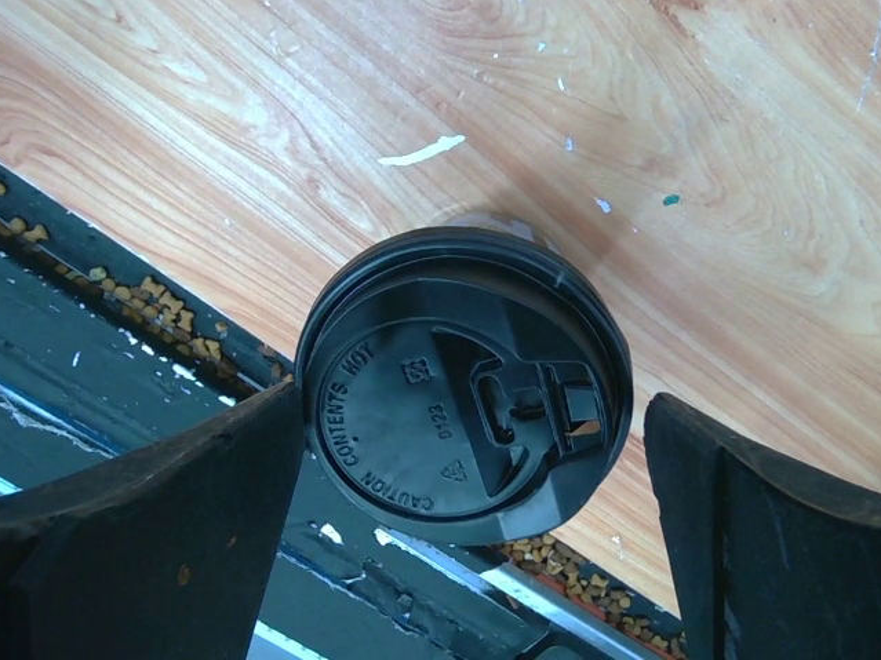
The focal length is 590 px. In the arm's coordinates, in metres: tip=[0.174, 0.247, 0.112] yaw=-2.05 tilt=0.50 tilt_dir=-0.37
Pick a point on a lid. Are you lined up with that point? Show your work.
Lid: at (466, 380)
Going straight down, the gripper lands at: (472, 397)
Offset right in the picture ≈ -0.001 m
Offset up in the picture ≈ 0.006 m
Picture right, in the arm's axes = (cos(yaw), sin(yaw)) = (cos(-2.05), sin(-2.05)) = (-0.461, -0.887)
Picture up, in the arm's axes = (-sin(yaw), cos(yaw)) = (0.887, -0.461)
Move = offset right · picture right + offset up · picture up = -0.001 · (-0.461, -0.887) + 0.006 · (0.887, -0.461) = (0.006, -0.002) m
Target = tip + move = (0.174, 0.247) + (0.006, -0.002) = (0.180, 0.245) m
Length of the move = √(0.006² + (-0.002)²) = 0.006 m
Lined up (within 0.02 m)? 0.006 < 0.02, so yes
